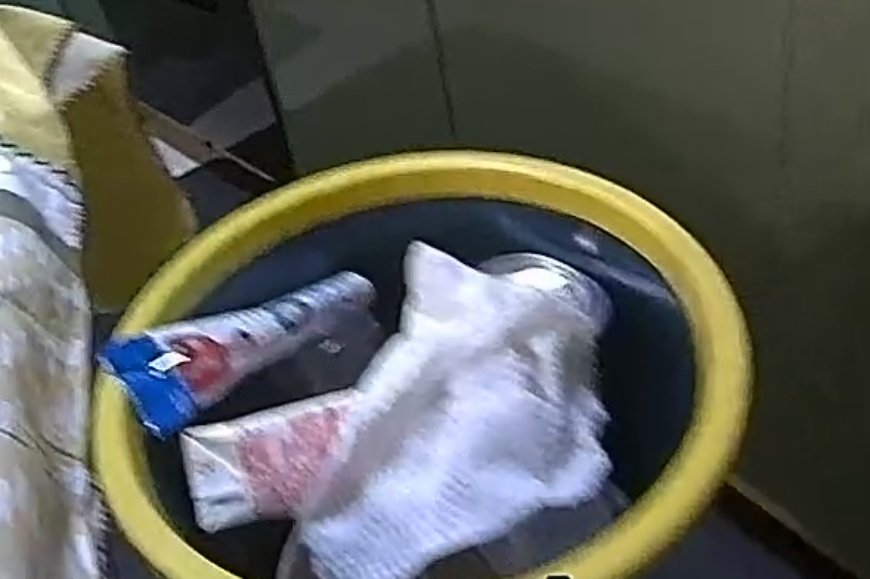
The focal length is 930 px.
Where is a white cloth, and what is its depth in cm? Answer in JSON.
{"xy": [477, 418], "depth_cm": 30.7}
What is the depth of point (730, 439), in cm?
26.8
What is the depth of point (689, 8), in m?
0.610
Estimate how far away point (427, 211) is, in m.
0.408
